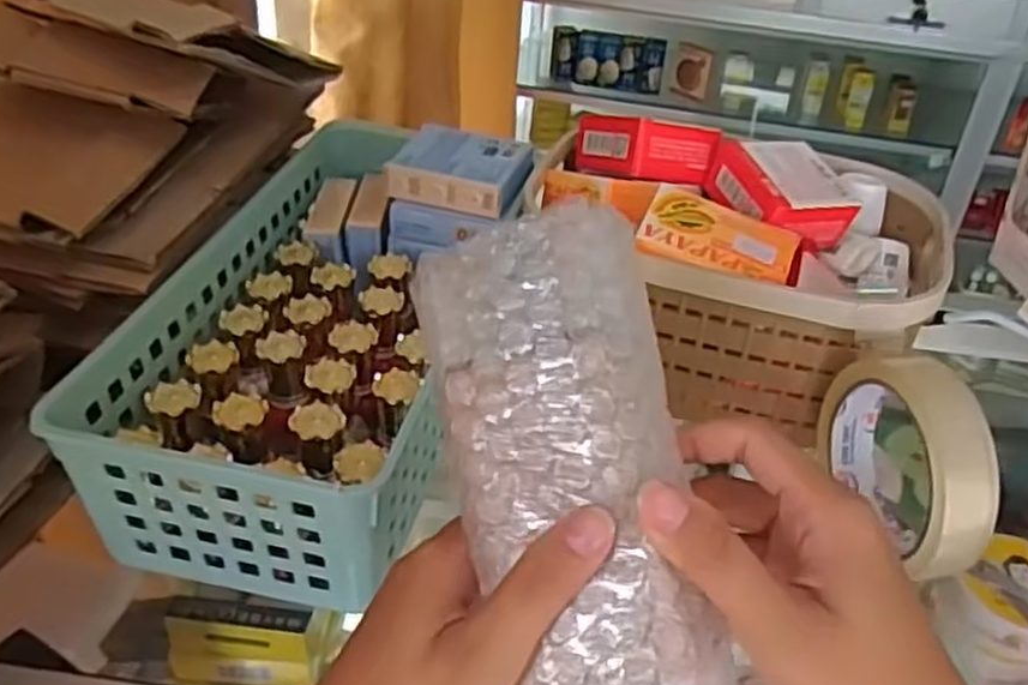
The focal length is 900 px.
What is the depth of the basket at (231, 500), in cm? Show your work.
Opposite edges: (335, 121), (335, 612)
Physical size ~ 24.4 cm
Apparent size = 612 - 121 = 491 px
Depth = focal length * physical size / apparent size = 900 * 24.4 / 491 = 44.7 cm
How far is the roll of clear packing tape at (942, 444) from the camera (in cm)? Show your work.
Opposite edges: (918, 352), (918, 583)
Physical size ~ 10.0 cm
Apparent size = 583 - 352 = 231 px
Depth = focal length * physical size / apparent size = 900 * 10.0 / 231 = 39.0 cm
